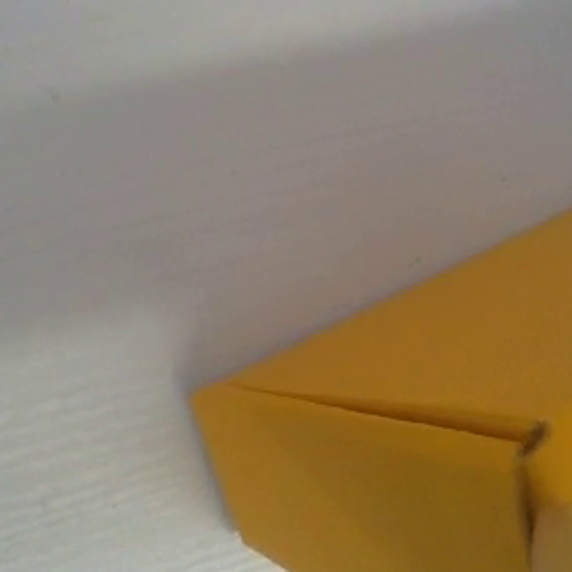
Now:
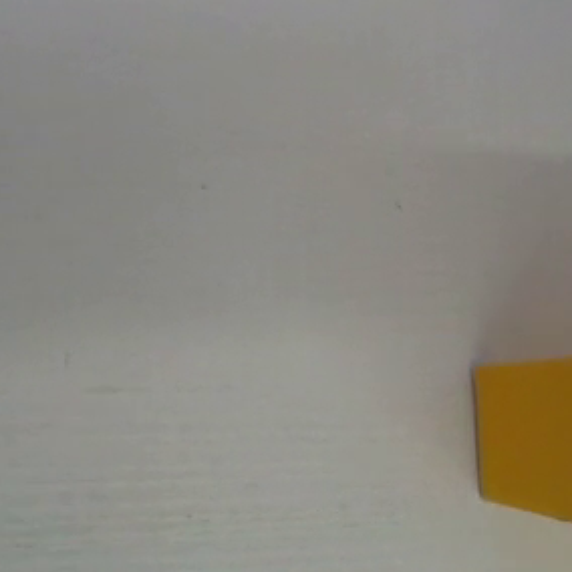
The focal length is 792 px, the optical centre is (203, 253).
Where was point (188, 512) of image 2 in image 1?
out of view
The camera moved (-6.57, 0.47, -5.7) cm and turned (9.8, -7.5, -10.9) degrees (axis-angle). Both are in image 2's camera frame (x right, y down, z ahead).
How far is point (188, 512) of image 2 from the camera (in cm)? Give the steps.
Match in image 1: out of view, so can't triangulate
Estimated depth ≈ 21.3 cm
